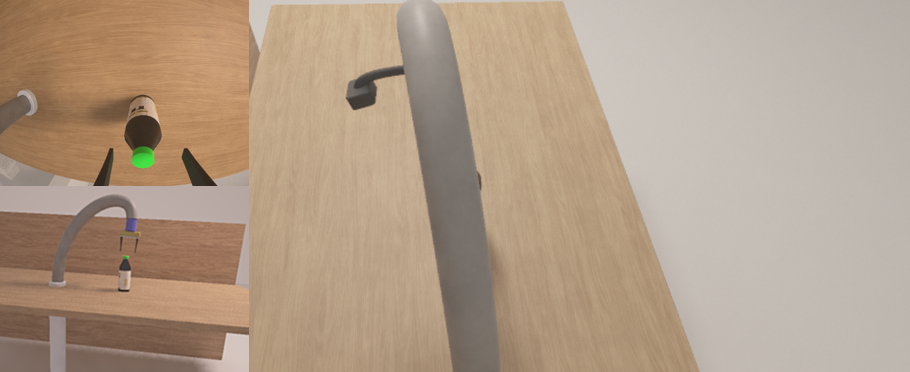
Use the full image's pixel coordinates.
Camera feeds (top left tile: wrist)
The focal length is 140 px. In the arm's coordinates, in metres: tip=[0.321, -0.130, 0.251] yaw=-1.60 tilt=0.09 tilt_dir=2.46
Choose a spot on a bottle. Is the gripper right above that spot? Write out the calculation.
Bottle: at (143, 130)
Where the gripper would land: (144, 94)
Gap right in the picture ≈ -0.006 m
Gap up in the picture ≈ -0.008 m
Picture right, in the arm's axes = (cos(yaw), sin(yaw)) = (cos(-1.60), sin(-1.60)) = (-0.029, -1.000)
Picture up, in the arm's axes = (-sin(yaw), cos(yaw)) = (1.000, -0.029)
Move = gap right × picture right + gap up × picture up = -0.006 × (-0.029, -1.000) + (-0.008) × (1.000, -0.029) = (-0.008, 0.006) m
Goal = tip + move = (0.321, -0.130) + (-0.008, 0.006) = (0.313, -0.124) m
Length of the move = √((-0.008)² + 0.006²) = 0.010 m
Lined up (within 0.02 m)? 0.010 < 0.02, so yes
